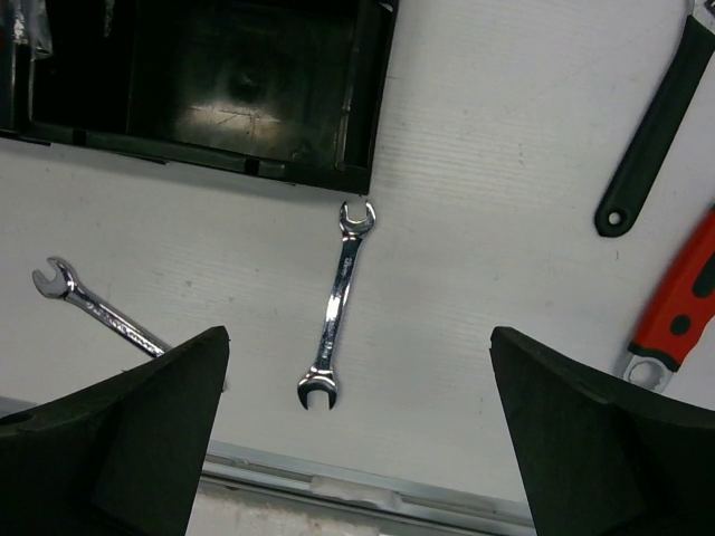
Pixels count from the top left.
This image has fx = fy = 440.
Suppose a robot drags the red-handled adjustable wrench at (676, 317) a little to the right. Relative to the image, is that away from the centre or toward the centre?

Away from the centre.

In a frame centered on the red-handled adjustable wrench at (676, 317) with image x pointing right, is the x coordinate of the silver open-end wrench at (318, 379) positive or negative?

Negative.

